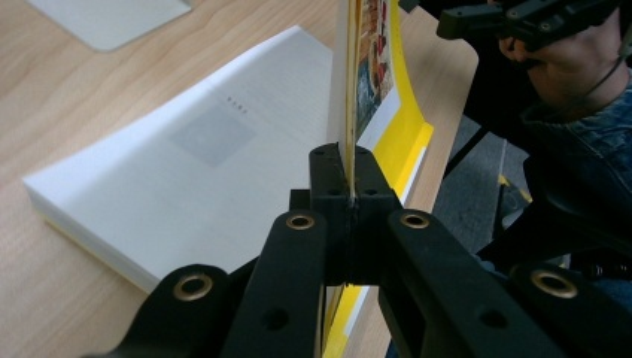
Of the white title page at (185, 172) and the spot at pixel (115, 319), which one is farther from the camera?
The white title page at (185, 172) lies farther out.
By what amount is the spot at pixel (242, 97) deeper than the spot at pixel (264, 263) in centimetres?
It's 16.9 centimeters deeper.
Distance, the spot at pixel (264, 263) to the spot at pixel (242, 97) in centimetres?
Somewhere around 19.0 centimeters.
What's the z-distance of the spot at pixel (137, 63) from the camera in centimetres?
It's 21.2 centimeters away.
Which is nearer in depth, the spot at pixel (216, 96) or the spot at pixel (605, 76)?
The spot at pixel (216, 96) is nearer the lens.
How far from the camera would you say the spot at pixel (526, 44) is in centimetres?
It's roughly 24.4 centimeters from the lens.
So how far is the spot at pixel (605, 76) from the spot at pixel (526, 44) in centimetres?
Around 9.5 centimeters, point to point.
